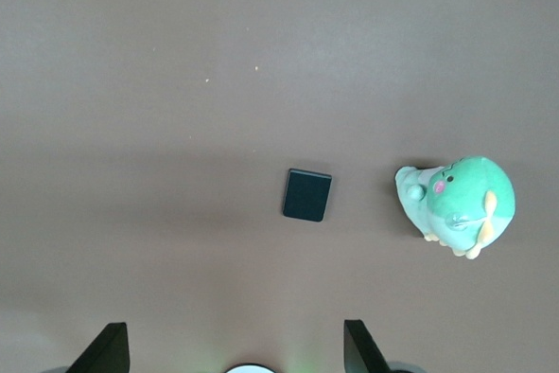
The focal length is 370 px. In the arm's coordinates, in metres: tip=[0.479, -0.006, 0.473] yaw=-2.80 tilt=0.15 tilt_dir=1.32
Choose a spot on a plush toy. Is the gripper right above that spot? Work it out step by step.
Plush toy: at (461, 202)
Going straight down, the gripper lands at: (274, 161)
Offset right in the image: about 0.237 m
Offset up in the image: about -0.025 m
Image right, in the arm's axes = (cos(yaw), sin(yaw)) = (cos(-2.80), sin(-2.80)) = (-0.942, -0.335)
Image up, in the arm's axes = (-sin(yaw), cos(yaw)) = (0.335, -0.942)
Move = offset right * image right + offset up * image up = 0.237 * (-0.942, -0.335) + (-0.025) * (0.335, -0.942) = (-0.232, -0.056) m
New position = tip + move = (0.479, -0.006) + (-0.232, -0.056) = (0.247, -0.062) m
Distance to move = sqrt((-0.232)^2 + (-0.056)^2) = 0.239 m
Lined up (within 0.02 m)? 0.239 >= 0.02, so no
